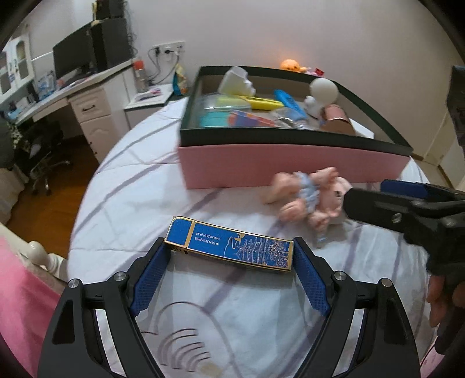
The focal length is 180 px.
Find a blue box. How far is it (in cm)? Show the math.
Pixel: (188, 235)
Opposite edges: (226, 260), (233, 229)
Span in pixels = sqrt((233 - 226)^2 + (260 - 229)^2) = 32 px
Physical span ≈ 1.9 cm
Distance = focal length * physical span / span in pixels = 180 * 1.9 / 32 = 10.7 cm
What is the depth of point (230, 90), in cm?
25.1
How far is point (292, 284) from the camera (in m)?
0.10
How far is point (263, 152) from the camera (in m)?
0.13
